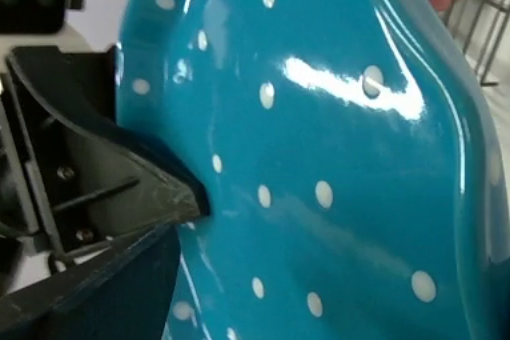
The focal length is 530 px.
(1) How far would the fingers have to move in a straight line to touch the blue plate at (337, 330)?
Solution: approximately 30 mm
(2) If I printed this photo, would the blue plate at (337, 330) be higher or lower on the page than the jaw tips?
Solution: lower
